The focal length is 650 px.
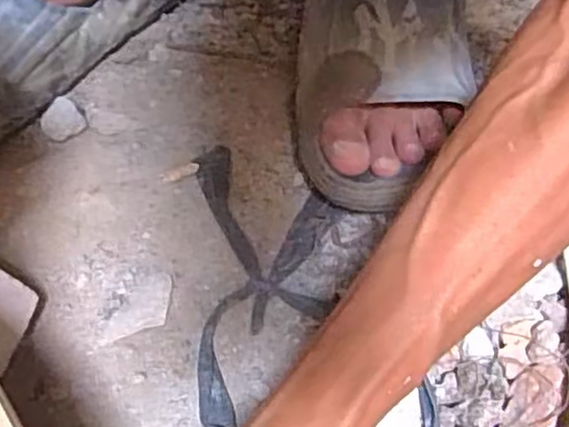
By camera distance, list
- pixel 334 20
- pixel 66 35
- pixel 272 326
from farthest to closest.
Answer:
pixel 66 35 > pixel 334 20 > pixel 272 326

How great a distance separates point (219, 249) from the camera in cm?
44.8

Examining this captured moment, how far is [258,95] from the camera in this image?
531mm

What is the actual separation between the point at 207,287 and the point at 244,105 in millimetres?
158

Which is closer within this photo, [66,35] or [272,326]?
[272,326]

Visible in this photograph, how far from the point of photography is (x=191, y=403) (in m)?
0.40

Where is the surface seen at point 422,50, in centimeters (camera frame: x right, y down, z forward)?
(9.3, -10.6, 44.6)

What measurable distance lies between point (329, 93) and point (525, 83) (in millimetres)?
211

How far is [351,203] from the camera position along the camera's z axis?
0.43m

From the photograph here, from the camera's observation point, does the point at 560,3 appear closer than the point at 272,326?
Yes

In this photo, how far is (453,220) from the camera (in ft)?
0.78

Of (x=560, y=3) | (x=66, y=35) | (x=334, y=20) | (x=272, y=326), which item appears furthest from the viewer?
(x=66, y=35)

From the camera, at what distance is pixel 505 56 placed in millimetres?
267

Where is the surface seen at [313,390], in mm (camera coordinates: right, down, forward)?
(10, 63, 227)

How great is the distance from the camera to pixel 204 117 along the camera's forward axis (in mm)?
526

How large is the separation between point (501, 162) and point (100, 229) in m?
0.31

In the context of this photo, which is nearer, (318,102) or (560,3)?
(560,3)

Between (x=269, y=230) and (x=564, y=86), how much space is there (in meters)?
0.25

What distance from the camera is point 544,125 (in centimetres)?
23.3

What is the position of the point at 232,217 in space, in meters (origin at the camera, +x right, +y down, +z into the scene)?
(-0.032, 0.005, 0.460)

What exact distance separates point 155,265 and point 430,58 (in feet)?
0.74

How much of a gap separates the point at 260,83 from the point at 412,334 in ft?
1.14

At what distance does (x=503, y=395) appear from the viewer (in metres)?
0.36
